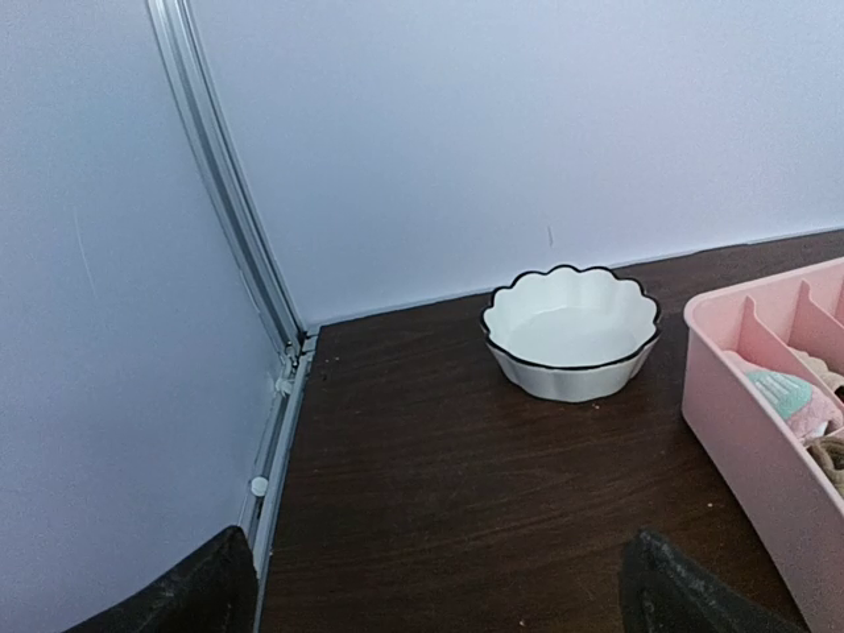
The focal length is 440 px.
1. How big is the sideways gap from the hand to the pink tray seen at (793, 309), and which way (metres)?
About 0.263 m to the right, I think.
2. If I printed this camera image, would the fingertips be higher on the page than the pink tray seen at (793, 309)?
No.
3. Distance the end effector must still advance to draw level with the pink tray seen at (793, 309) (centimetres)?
Close to 17.8 cm.
